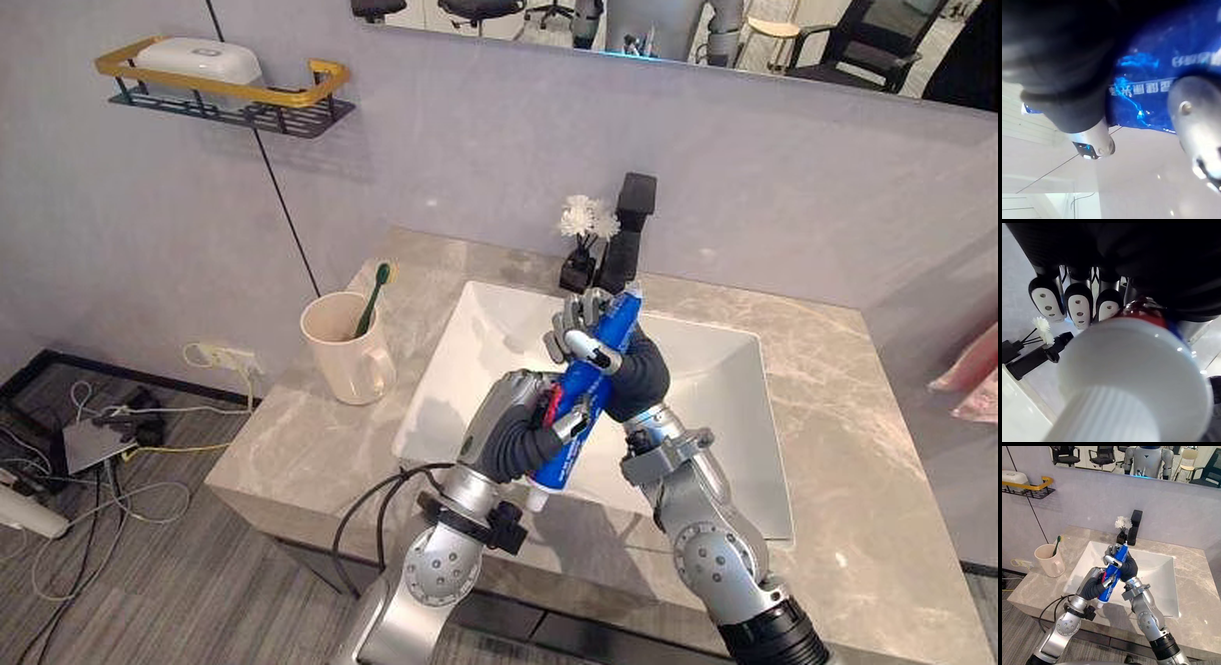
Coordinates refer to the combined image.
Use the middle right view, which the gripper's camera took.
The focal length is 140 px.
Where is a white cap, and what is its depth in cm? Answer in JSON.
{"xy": [1136, 390], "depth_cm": 4.7}
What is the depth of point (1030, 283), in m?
0.091
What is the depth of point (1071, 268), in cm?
8.5
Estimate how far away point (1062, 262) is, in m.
0.080
